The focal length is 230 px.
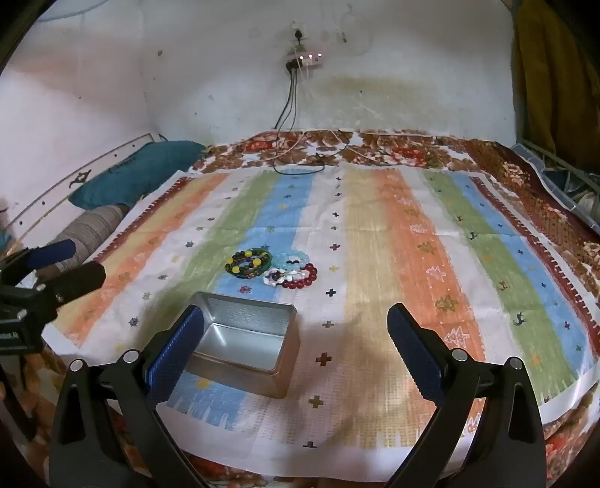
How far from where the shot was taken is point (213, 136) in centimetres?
111.5

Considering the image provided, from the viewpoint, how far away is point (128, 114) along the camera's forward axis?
35.28 inches

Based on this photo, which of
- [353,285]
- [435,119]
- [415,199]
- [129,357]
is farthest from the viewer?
[435,119]

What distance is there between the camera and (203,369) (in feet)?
0.73

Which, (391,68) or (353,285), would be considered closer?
(353,285)

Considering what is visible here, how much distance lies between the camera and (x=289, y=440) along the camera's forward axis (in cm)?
17.0

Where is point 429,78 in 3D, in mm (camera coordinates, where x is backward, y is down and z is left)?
(-737, -784, -613)

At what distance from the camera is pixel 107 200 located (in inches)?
25.98

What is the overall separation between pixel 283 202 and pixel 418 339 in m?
0.57

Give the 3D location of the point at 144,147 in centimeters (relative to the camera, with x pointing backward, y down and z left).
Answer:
(-99.6, -55.1, 86.8)

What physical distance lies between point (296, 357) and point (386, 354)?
0.11m

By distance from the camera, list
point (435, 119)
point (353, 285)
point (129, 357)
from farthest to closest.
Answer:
point (435, 119), point (353, 285), point (129, 357)

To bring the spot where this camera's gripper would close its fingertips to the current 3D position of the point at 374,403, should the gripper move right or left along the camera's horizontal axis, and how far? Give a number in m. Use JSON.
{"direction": "right", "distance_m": 0.082}

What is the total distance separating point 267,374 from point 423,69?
1.24 meters

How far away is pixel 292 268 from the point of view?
0.40m

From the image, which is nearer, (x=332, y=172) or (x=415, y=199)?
(x=415, y=199)

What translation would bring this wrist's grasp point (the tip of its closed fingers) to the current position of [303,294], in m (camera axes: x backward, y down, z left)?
(-0.228, 0.039, -0.005)

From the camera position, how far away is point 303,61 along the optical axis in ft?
2.54

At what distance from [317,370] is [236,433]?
0.12m

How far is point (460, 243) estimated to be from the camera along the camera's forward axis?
1.350 feet

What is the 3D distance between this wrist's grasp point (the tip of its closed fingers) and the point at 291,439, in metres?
0.16

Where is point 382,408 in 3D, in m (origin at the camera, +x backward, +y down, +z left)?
(-0.196, 0.180, -0.092)

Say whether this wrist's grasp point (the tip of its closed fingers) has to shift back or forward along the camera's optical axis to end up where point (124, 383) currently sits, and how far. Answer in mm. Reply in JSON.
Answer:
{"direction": "back", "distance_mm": 81}

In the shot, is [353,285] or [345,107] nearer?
[353,285]

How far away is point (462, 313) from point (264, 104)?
114.6 centimetres

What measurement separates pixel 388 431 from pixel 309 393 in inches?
3.97

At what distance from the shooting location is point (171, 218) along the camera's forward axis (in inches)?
24.52
